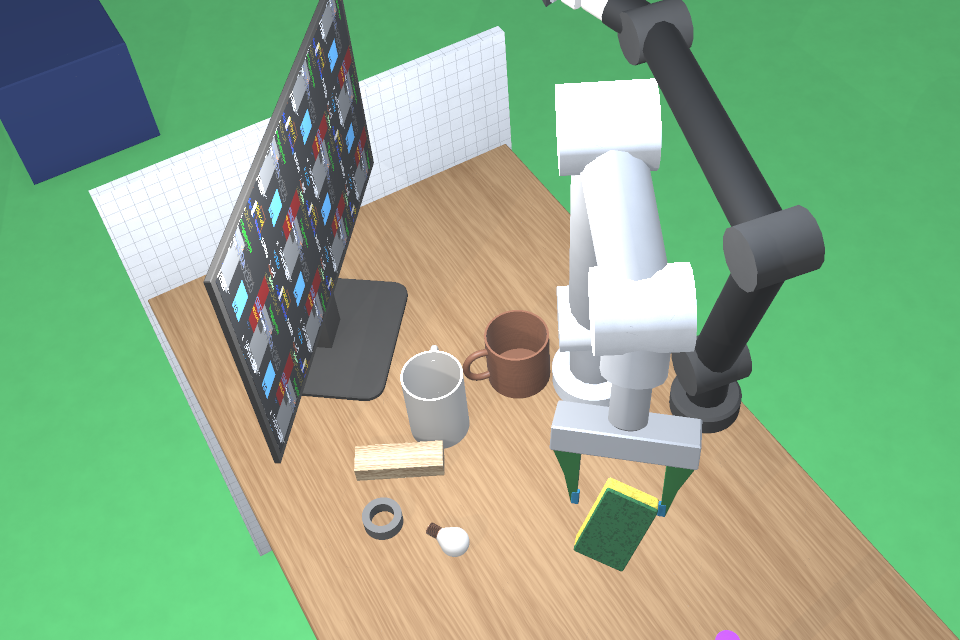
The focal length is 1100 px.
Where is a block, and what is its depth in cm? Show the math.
Location: (399, 460)
Edge pixels: (354, 463), (443, 457)
Apparent size = √((443 - 354)² + (463 - 457)²) = 89 px
Real size ≈ 11.8 cm
Distance = focal length × real size / apparent size = 1100 × 11.8 / 89 = 145.8 cm
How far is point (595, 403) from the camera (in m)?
1.498
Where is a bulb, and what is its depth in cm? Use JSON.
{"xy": [450, 539], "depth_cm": 136.8}
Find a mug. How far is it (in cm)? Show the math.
Location: (514, 343)
Edge pixels: (497, 390), (533, 314)
Apparent size = √((533 - 497)² + (390 - 314)²) = 84 px
Real size ≈ 11.7 cm
Distance = focal length × real size / apparent size = 1100 × 11.7 / 84 = 153.2 cm
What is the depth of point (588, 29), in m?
3.443
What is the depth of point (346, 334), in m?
1.624
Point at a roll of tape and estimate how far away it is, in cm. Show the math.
Location: (385, 529)
Edge pixels: (376, 499), (389, 538)
Apparent size = √((389 - 376)² + (538 - 499)²) = 41 px
Real size ≈ 5.5 cm
Distance = focal length × real size / apparent size = 1100 × 5.5 / 41 = 147.6 cm
